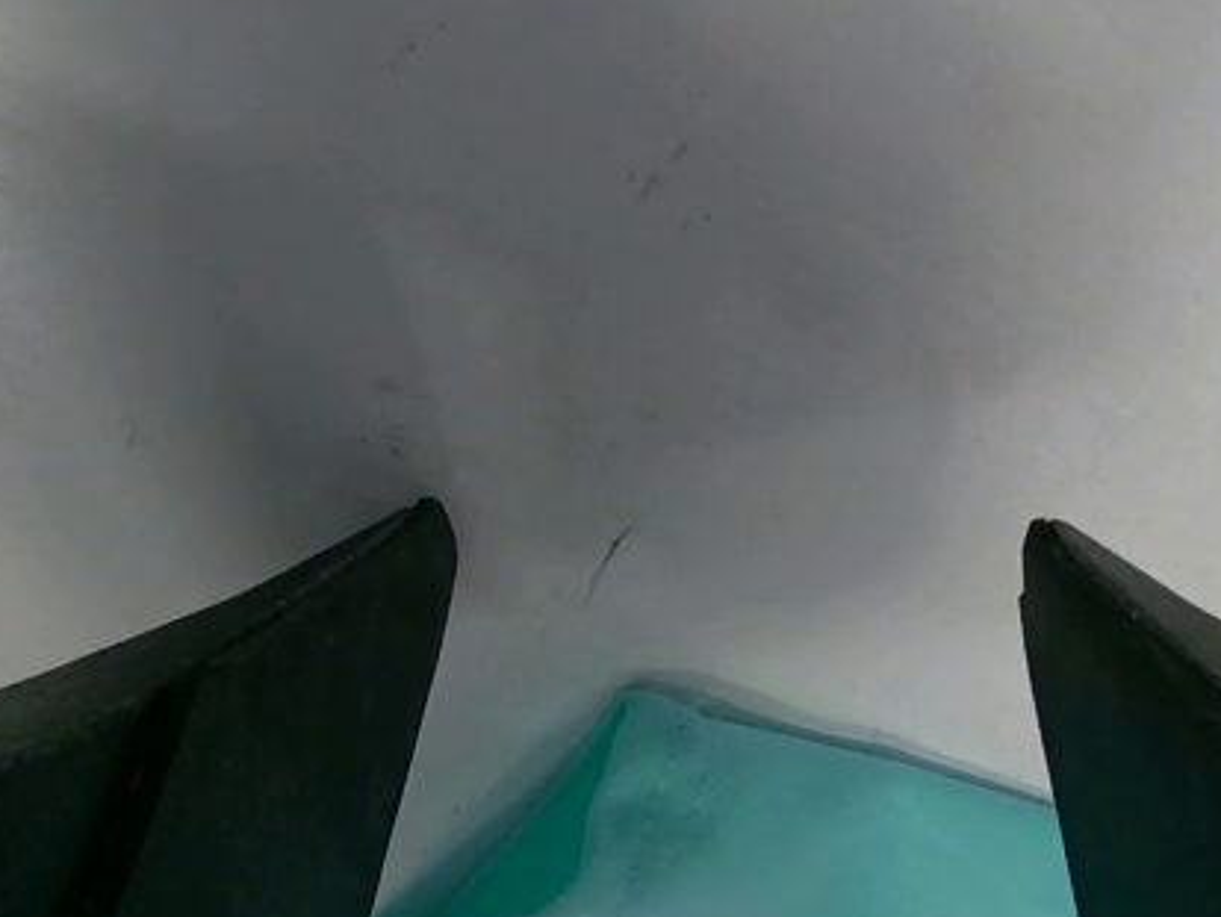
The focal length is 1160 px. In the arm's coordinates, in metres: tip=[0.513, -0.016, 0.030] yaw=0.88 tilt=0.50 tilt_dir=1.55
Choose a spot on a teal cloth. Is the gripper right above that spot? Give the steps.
Teal cloth: pixel (738, 912)
Going straight down, the gripper lands at: (691, 470)
Error right in the image ≈ 0.006 m
Error up in the image ≈ -0.114 m
Image right, in the arm's axes = (cos(yaw), sin(yaw)) = (cos(0.88), sin(0.88)) = (0.637, 0.771)
Image up, in the arm's axes = (-sin(yaw), cos(yaw)) = (-0.771, 0.637)
Move = error right × image right + error up × image up = 0.006 × (0.637, 0.771) + (-0.114) × (-0.771, 0.637) = (0.092, -0.068) m
Target = tip + move = (0.513, -0.016) + (0.092, -0.068) = (0.605, -0.084) m
Distance to move = √(0.092² + (-0.068)²) = 0.114 m
Lined up (within 0.02 m)? 0.114 ≥ 0.02, so no
